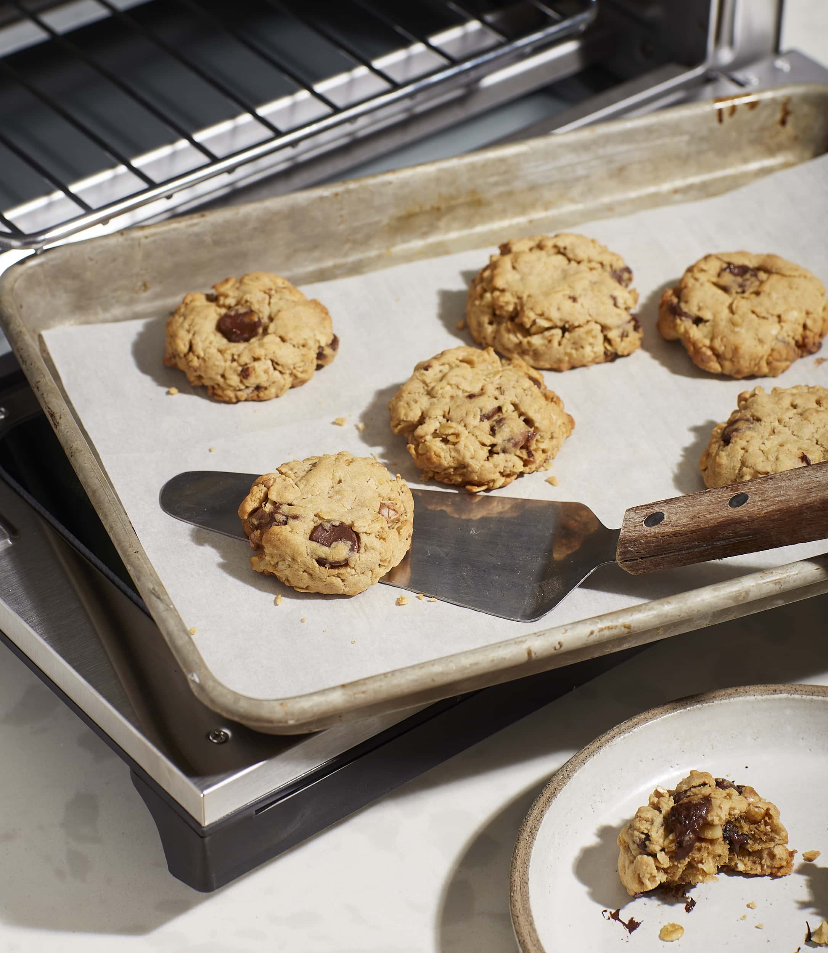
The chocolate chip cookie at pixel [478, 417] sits 676 mm from the camera.
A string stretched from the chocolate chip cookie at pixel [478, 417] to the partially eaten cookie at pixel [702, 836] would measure 189 mm.
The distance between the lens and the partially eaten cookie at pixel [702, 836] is 587 mm.
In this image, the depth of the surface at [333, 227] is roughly 757 mm.
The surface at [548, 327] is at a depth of 718 mm.
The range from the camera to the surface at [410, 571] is 637 mm.
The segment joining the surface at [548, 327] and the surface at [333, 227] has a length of 113 mm.
